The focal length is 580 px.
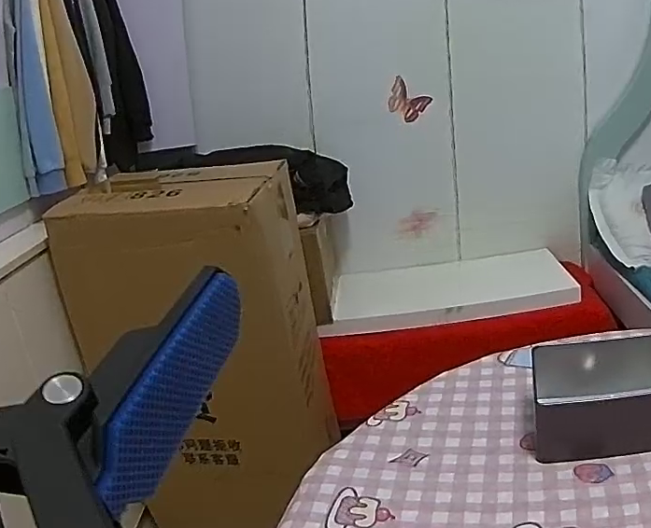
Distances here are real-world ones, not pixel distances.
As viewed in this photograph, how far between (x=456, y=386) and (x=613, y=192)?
117.8 cm

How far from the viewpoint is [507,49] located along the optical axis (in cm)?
145.7

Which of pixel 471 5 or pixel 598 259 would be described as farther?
pixel 598 259

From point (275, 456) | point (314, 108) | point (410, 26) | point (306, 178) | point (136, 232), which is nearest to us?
point (136, 232)

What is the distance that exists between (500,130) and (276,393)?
3.205 feet

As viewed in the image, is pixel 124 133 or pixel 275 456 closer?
pixel 275 456

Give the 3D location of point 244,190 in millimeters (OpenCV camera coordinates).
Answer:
(-142, -122, 997)

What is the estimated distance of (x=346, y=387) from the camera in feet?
4.74

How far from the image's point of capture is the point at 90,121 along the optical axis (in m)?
1.21

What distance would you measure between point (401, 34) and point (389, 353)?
0.85 meters

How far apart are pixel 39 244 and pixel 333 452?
78.0 centimetres

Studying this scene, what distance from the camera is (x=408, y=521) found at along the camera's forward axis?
0.42m

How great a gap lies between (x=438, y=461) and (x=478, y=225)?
4.138ft

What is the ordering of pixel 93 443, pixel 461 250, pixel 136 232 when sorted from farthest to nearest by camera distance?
1. pixel 461 250
2. pixel 136 232
3. pixel 93 443

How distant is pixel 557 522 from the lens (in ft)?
1.26

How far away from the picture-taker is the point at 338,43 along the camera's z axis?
1500 millimetres

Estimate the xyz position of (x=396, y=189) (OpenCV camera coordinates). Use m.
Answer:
(0.204, -0.214, 1.639)

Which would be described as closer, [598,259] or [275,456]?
[275,456]

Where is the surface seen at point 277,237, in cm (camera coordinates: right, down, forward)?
(-8.8, -4.7, 107.1)

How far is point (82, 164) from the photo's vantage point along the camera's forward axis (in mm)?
1189

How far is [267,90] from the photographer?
1.57 metres

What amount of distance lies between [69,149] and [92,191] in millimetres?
104

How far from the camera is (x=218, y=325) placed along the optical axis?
12.0cm
